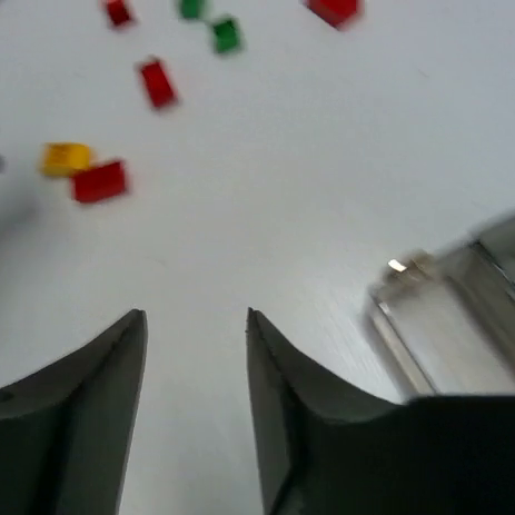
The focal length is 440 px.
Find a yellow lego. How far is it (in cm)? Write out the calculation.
Pixel: (66, 158)
Opposite edges: (43, 159), (91, 159)
Apparent span = 91 - 43 = 48 px
Physical span: about 5.4 cm
Distance from the camera = focal length * physical span / apparent span = 440 * 5.4 / 48 = 49.5 cm
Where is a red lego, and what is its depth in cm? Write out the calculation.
Pixel: (100, 182)
Opposite edges: (72, 191), (125, 175)
Apparent span = sqrt((125 - 72)^2 + (191 - 175)^2) = 55 px
Physical span: about 6.0 cm
Distance from the camera = focal length * physical span / apparent span = 440 * 6.0 / 55 = 48.0 cm
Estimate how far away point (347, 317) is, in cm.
36.7
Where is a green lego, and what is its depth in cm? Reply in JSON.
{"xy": [227, 39], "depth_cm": 49.2}
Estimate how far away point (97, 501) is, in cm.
8.6
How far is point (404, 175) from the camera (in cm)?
39.4
